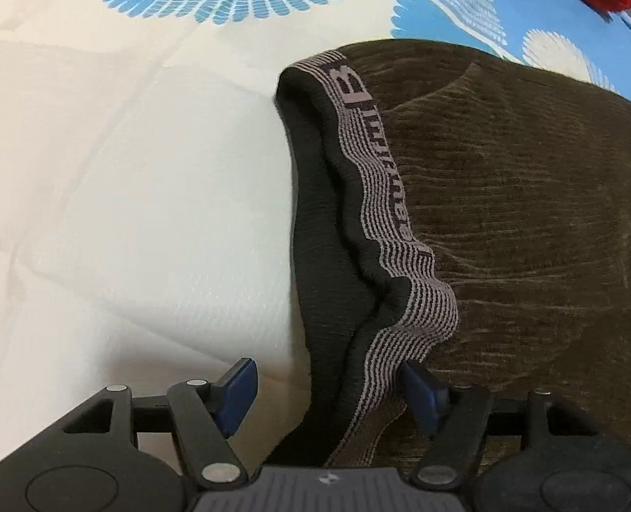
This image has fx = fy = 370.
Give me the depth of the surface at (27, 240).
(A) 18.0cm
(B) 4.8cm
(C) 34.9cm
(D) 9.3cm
A

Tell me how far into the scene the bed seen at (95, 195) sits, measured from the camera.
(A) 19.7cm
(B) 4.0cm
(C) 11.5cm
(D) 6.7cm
A

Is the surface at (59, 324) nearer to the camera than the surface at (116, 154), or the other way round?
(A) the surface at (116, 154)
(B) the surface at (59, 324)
B

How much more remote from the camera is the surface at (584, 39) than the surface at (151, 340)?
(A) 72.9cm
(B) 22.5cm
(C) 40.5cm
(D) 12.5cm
B

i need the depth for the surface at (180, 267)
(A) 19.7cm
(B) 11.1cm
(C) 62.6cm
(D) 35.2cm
A

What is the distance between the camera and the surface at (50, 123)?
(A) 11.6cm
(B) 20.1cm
B

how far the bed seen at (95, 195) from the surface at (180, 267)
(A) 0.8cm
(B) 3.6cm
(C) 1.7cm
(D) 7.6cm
D

